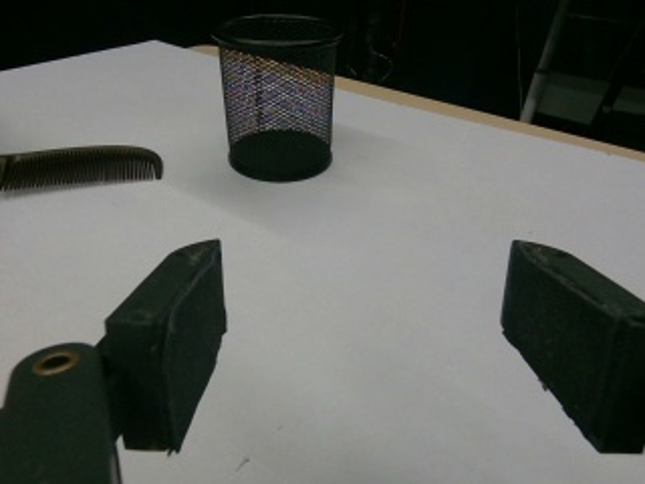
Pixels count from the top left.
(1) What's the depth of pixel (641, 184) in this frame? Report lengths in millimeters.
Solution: 341 millimeters
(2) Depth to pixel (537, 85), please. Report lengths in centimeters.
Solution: 148.2 centimeters
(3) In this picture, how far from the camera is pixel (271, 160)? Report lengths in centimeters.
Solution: 31.5 centimeters
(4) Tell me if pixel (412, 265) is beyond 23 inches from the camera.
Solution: no
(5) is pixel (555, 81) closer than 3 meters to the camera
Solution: yes
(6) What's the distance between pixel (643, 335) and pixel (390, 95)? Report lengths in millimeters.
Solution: 520 millimeters
